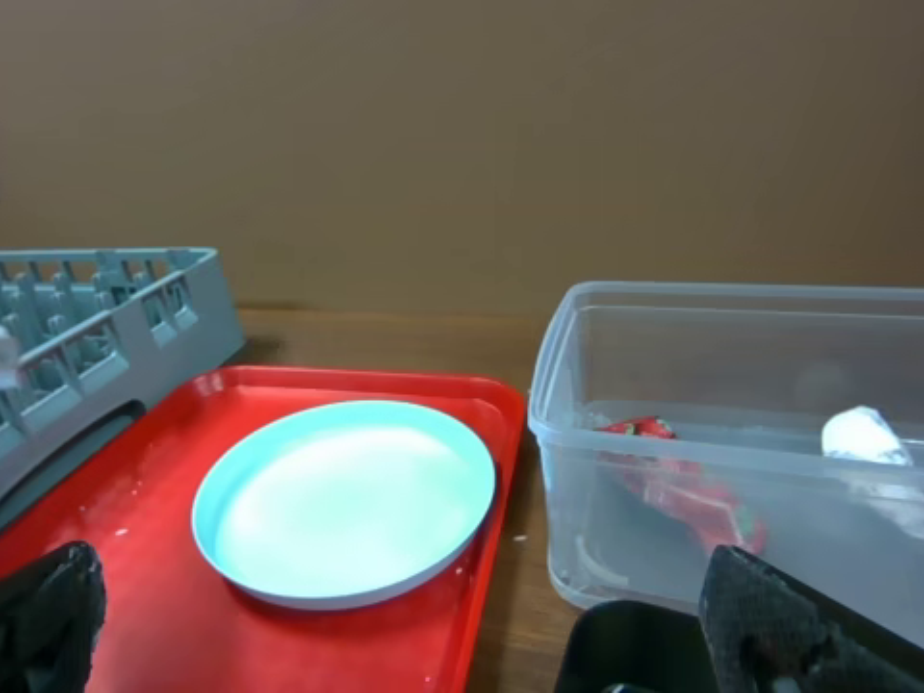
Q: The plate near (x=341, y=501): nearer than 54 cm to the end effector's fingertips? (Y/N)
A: Y
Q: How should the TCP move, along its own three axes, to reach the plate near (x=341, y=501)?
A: 4.0 cm left, 18.3 cm down, 24.6 cm forward
